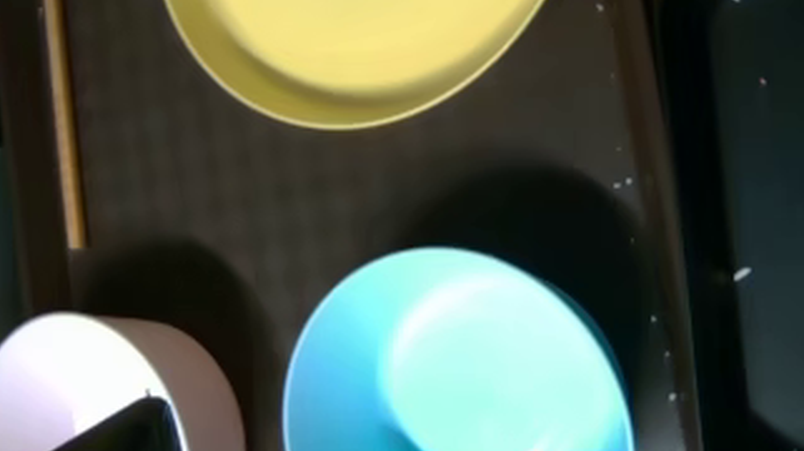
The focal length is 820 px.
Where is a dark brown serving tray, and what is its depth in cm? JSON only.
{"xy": [246, 206], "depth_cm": 33.9}
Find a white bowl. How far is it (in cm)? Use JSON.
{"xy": [78, 364], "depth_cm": 34.0}
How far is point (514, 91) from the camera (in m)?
0.293
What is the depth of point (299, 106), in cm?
31.6
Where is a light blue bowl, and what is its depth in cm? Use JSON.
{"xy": [457, 429], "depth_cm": 29.6}
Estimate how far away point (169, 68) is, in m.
0.355
